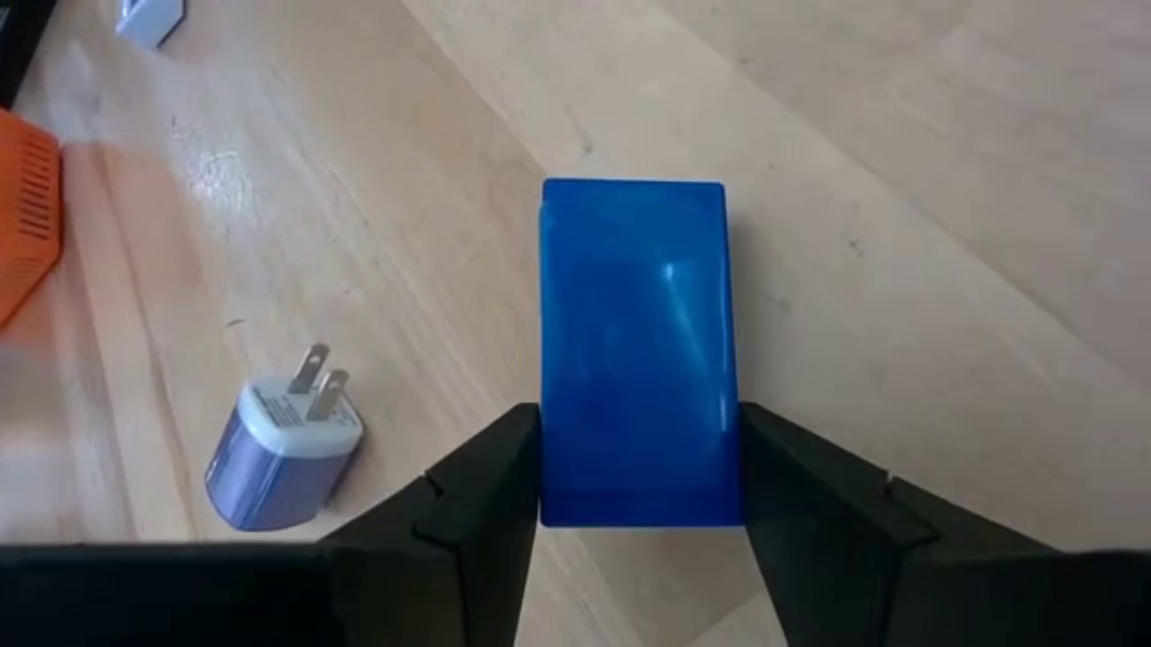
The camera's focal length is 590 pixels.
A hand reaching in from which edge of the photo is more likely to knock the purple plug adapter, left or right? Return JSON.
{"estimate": "left"}

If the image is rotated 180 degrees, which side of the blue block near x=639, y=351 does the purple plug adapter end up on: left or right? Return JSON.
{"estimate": "right"}

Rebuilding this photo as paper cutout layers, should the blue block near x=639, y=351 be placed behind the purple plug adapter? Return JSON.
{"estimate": "no"}

